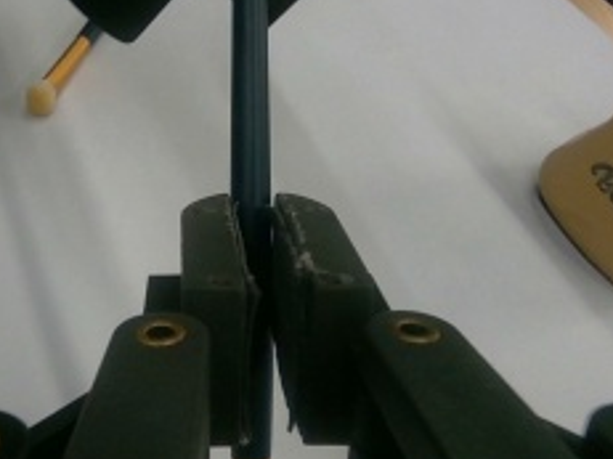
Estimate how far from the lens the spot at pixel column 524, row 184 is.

about 0.295 m

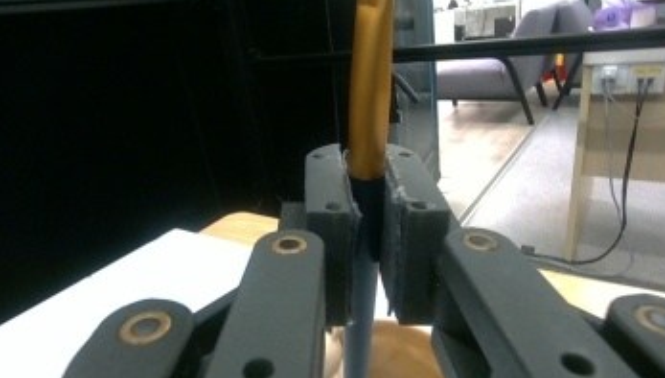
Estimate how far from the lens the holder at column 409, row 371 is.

about 0.231 m

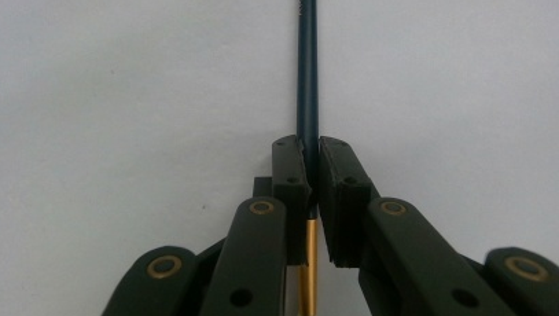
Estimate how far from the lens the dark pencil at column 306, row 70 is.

about 0.109 m

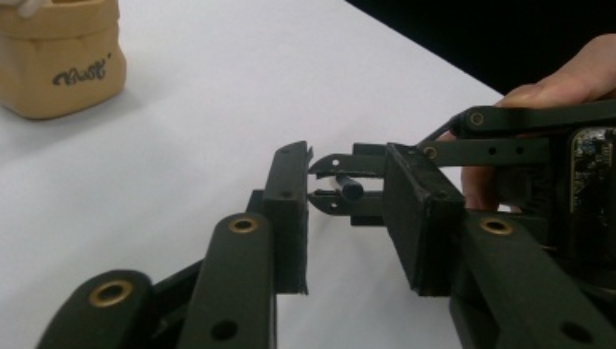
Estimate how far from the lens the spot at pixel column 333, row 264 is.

about 0.226 m

